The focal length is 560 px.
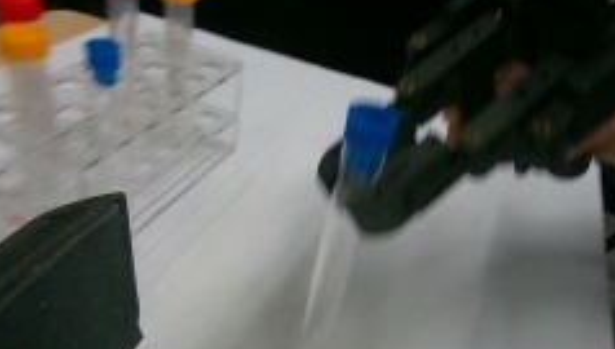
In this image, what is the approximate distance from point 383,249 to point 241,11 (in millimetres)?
945

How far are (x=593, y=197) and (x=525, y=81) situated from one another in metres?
0.304

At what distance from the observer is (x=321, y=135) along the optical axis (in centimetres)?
46.7

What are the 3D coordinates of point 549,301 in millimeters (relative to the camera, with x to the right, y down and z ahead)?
(151, 79, 335)

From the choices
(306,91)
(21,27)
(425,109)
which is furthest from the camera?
(306,91)

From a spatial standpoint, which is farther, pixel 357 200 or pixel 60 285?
pixel 357 200

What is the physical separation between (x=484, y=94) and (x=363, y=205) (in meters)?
0.078

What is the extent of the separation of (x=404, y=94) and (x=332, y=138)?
0.256 meters

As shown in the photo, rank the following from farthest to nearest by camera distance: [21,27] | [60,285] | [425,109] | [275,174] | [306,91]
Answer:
[306,91] → [275,174] → [21,27] → [425,109] → [60,285]

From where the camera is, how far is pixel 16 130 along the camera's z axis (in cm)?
29.0

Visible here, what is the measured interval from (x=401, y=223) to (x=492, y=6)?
0.095 metres

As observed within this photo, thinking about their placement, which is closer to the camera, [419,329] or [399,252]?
[419,329]

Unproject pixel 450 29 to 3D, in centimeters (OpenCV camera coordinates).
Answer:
(5.6, -5.6, 21.5)

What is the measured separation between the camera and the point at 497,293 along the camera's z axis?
33.6 centimetres

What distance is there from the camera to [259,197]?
1.267ft

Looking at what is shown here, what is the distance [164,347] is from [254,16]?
3.276 ft

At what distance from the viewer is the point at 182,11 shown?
36.6cm

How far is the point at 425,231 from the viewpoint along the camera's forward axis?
378mm

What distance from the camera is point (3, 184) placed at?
0.319m

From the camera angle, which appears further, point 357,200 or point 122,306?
point 357,200

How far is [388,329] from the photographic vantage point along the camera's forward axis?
302 mm

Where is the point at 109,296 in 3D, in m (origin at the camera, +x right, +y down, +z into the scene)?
(-0.029, 0.018, 0.084)

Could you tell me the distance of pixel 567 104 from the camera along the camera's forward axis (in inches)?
6.96
